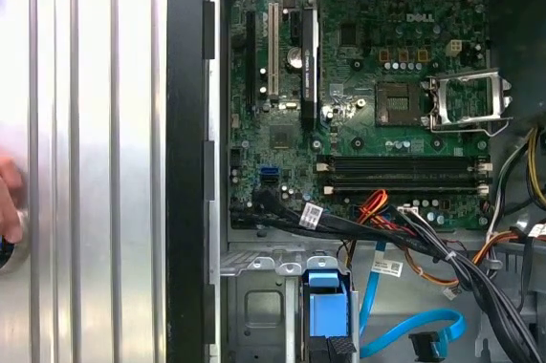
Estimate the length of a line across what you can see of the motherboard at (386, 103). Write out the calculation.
True size ~ 24.6 cm
Endpoints: (229, 103), (492, 103)
Size in pixels = 492 - 229 = 263 px
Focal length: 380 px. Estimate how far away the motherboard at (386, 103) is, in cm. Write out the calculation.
Depth = focal length * true size / size in pixels = 380 * 24.6 / 263 = 35.5 cm
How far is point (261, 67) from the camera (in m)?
0.353
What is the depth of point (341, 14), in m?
0.362
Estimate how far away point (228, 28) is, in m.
0.360
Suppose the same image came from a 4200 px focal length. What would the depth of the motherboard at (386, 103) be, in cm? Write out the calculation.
Depth = focal length * true size / size in pixels = 4200 * 24.6 / 263 = 392.9 cm
